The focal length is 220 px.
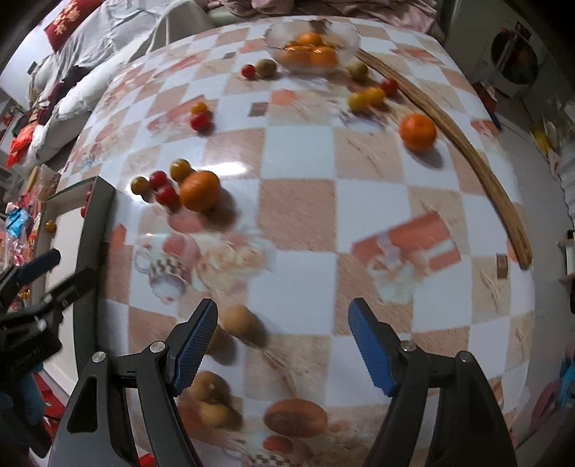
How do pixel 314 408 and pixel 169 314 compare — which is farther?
pixel 169 314

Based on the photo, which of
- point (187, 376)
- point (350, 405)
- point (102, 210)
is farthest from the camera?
point (102, 210)

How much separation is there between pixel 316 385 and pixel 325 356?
0.026 metres

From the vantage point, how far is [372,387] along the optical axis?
0.455 feet

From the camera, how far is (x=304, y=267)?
168mm

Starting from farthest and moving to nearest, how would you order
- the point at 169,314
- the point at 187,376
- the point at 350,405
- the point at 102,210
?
the point at 102,210 → the point at 169,314 → the point at 350,405 → the point at 187,376

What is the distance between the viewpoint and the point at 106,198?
0.205m

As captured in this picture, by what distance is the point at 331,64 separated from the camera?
190mm

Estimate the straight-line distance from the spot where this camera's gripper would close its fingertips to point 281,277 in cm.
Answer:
4.1

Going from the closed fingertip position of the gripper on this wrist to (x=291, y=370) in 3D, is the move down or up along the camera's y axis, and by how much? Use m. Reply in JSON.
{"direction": "down", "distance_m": 0.060}

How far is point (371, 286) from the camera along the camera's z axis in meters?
0.157

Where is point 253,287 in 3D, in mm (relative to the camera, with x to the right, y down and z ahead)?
(-22, 33, 169)

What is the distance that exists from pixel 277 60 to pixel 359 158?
16.7cm

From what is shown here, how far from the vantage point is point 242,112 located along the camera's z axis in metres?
0.214

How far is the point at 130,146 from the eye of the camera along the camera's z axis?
234 mm

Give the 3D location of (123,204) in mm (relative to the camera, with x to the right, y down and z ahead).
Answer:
(-189, -48, 211)

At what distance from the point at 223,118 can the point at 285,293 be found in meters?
0.200

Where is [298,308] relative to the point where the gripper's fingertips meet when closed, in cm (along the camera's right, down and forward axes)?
(1.1, 1.1, 3.2)

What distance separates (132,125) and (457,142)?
437 millimetres

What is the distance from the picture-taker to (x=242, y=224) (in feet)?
0.599

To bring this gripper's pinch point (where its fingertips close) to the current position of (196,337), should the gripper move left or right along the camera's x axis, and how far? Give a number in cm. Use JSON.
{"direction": "left", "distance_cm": 3.7}

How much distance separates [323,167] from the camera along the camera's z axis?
18.4cm

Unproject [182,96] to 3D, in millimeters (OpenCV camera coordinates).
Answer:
(-145, -215, 242)

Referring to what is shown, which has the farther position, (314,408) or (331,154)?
(331,154)

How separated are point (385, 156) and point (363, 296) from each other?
129 millimetres

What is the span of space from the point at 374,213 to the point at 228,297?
137mm
